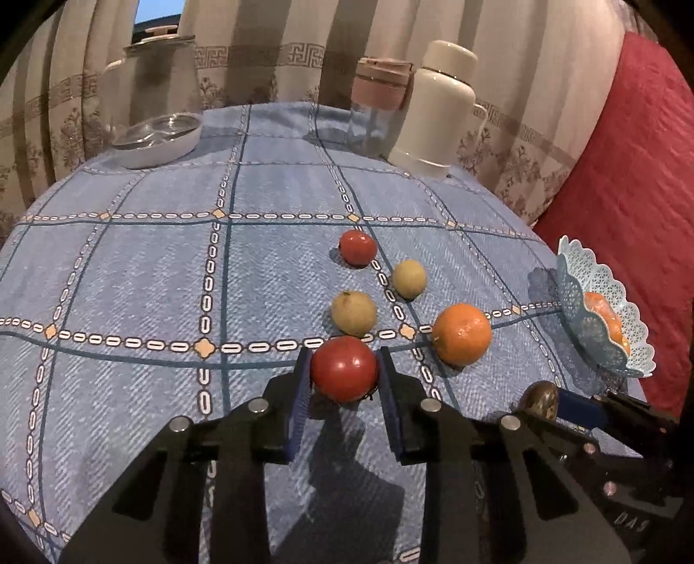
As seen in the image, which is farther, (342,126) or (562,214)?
(562,214)

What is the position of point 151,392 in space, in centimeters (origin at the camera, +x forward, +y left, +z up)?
(10.4, 10.0, -5.5)

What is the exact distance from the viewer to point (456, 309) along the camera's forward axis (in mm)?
152

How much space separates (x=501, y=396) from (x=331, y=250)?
170 mm

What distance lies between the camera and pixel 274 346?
0.474 ft

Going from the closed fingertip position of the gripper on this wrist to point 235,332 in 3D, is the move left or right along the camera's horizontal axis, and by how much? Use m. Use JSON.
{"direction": "left", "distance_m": 0.063}

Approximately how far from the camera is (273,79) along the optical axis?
41.3 centimetres

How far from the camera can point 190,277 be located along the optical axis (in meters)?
0.16

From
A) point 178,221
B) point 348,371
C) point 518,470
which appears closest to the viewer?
point 518,470

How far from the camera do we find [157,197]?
0.698 ft

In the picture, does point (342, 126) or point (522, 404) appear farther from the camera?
point (342, 126)

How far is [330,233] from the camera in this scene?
22.9cm

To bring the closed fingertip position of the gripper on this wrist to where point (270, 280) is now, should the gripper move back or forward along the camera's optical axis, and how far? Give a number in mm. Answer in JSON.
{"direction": "forward", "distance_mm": 47}

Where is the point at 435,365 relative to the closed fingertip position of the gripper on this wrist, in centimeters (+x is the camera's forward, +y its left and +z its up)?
(2.8, -5.9, -1.6)

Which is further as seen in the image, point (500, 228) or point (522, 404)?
point (500, 228)

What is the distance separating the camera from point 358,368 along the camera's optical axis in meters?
0.10

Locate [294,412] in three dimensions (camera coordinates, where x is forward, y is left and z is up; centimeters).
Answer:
(7.9, 1.6, -4.1)

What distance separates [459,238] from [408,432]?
0.829 feet

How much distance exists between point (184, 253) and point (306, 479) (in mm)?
171

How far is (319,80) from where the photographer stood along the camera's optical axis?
1.297 feet

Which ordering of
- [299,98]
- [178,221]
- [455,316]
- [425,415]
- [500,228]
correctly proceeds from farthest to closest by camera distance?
[299,98], [500,228], [178,221], [455,316], [425,415]

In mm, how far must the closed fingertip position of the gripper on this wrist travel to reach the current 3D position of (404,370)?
45

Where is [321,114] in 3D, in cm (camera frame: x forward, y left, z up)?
(43.1, 4.3, 32.5)

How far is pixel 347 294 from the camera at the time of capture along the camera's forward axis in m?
0.16

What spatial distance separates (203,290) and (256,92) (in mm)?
503

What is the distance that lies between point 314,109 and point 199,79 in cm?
25.0

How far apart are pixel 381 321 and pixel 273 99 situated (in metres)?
0.49
